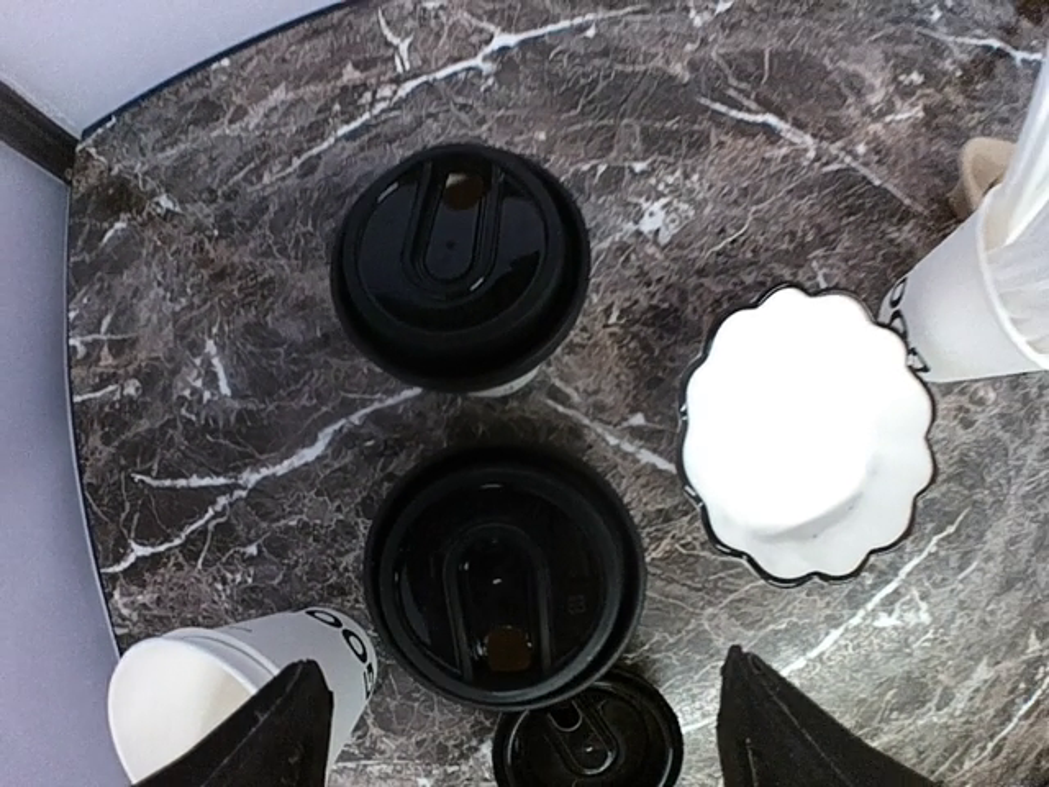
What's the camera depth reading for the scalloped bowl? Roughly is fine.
10 inches

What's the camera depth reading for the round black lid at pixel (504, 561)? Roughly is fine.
6 inches

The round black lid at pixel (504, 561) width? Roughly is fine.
3 inches

